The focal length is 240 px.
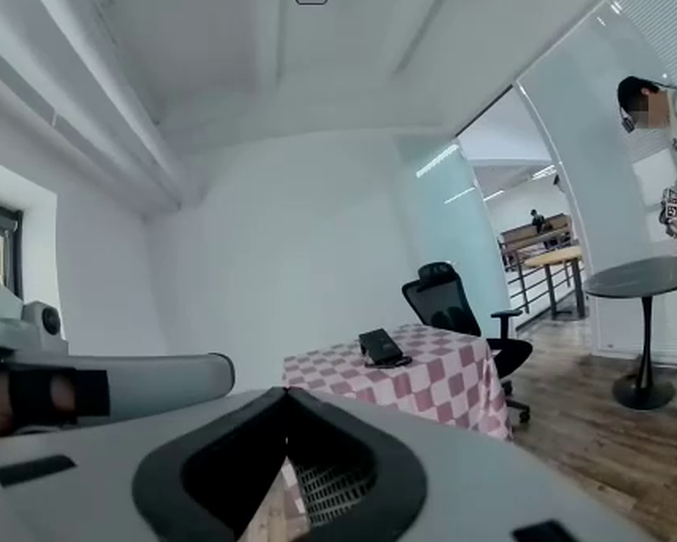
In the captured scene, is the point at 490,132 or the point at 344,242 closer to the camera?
the point at 344,242

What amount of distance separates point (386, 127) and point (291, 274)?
5.841ft

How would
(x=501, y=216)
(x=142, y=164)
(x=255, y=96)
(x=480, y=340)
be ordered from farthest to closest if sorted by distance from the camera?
(x=501, y=216) > (x=255, y=96) > (x=142, y=164) > (x=480, y=340)

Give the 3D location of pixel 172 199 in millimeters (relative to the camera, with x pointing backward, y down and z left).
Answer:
(-1543, -570, 1276)

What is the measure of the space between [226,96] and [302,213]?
1.56 m

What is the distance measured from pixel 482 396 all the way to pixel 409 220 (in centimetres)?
164.4

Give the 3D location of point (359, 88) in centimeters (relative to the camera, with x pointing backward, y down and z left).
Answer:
(-242.6, -210.5, -33.0)

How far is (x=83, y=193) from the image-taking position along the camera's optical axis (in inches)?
33.50

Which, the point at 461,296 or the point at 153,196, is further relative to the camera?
the point at 461,296

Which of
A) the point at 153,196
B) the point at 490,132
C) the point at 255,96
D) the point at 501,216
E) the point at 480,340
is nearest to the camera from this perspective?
the point at 480,340

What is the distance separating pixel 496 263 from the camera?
2421 mm

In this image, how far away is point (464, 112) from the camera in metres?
2.17

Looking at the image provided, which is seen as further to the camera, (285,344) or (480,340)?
(285,344)

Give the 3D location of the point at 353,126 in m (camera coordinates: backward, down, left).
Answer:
(-2.243, -1.456, -0.197)

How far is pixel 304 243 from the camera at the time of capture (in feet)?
6.32

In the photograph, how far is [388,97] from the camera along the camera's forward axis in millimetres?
2545

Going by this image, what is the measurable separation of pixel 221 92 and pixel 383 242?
2.24m

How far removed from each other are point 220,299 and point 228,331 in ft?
0.84

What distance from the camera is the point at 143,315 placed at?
52.33 inches

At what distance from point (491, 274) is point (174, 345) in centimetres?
303.7

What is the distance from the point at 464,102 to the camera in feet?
6.92

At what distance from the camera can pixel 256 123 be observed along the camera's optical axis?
1977mm

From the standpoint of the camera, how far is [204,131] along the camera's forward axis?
1.83 meters
